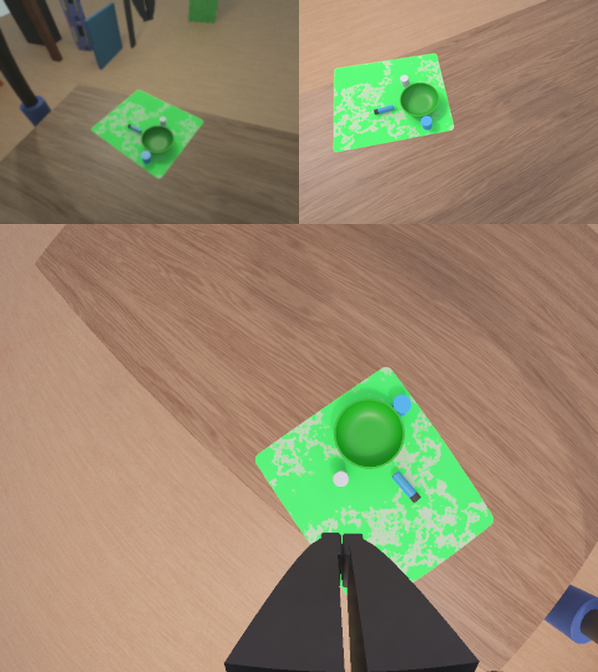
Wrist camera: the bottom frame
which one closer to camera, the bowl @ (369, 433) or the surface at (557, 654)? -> the bowl @ (369, 433)
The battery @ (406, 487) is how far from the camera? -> approximately 18 inches
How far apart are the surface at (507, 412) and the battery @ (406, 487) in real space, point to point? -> approximately 8 inches
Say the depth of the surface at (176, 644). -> approximately 52 inches
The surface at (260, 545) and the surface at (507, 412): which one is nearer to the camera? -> the surface at (507, 412)
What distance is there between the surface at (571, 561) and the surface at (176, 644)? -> approximately 61 inches
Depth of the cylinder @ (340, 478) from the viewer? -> approximately 18 inches
